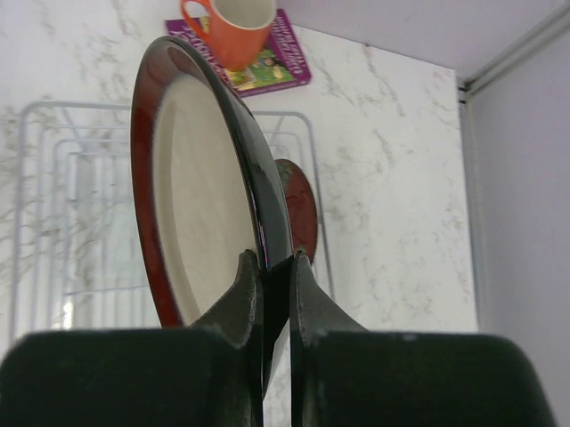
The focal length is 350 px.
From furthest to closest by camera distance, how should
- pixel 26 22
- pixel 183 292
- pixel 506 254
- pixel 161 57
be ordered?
1. pixel 506 254
2. pixel 26 22
3. pixel 183 292
4. pixel 161 57

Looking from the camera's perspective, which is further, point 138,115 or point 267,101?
point 267,101

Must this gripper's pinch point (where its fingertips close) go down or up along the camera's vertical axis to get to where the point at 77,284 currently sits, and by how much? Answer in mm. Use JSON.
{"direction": "down", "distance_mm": 64}

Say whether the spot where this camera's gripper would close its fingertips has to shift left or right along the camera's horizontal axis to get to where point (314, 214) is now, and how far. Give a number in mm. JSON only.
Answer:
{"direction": "right", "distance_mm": 34}

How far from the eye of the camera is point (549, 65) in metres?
0.567

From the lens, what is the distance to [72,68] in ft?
1.559

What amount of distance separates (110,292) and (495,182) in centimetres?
66.2

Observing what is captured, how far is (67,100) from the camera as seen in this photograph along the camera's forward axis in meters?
0.463

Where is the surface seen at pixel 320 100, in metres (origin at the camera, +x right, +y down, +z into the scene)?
(0.061, -0.188, 0.578)

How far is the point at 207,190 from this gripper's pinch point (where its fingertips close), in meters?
0.076

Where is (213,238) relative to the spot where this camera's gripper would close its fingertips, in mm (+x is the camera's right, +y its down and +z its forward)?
(-40, -6, 58)

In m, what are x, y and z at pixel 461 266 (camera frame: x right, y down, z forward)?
(0.298, 0.087, 0.579)

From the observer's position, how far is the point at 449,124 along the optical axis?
648 mm

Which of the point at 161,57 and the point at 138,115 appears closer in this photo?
the point at 161,57

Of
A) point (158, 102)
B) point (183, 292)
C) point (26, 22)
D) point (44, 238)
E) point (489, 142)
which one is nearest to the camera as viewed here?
point (158, 102)

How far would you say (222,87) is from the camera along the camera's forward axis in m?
0.129

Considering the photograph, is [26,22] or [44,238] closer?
[44,238]

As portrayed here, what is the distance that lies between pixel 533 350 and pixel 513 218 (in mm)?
216

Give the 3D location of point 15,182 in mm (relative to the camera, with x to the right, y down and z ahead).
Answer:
(-328, -39, 422)

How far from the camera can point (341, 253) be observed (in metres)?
0.523

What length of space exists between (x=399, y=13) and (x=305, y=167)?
0.304 meters

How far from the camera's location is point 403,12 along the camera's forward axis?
568 mm

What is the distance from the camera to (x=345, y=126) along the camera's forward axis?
0.579 m

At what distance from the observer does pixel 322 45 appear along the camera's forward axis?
1.991ft

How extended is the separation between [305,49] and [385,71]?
15.4cm

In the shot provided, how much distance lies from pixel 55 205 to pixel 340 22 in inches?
20.67

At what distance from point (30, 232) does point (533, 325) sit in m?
0.727
